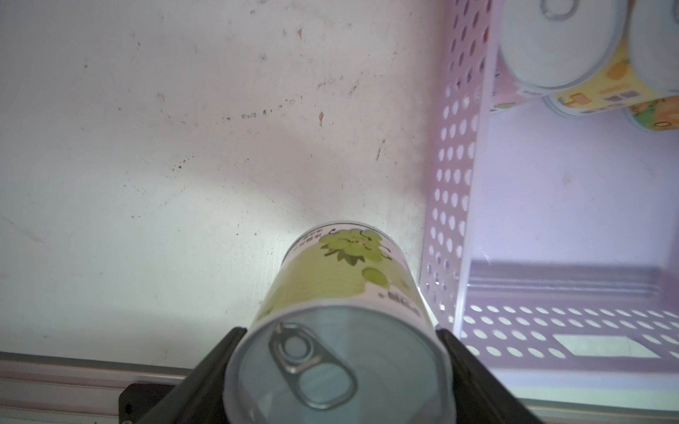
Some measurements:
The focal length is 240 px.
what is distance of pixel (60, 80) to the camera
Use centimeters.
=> 19.0 centimeters.
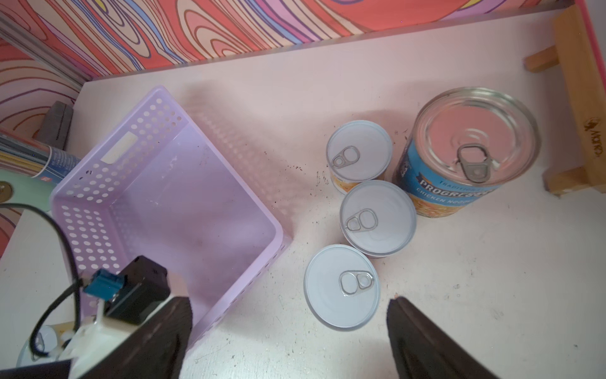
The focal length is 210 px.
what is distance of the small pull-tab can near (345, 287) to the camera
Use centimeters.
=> 21.4 centimeters.
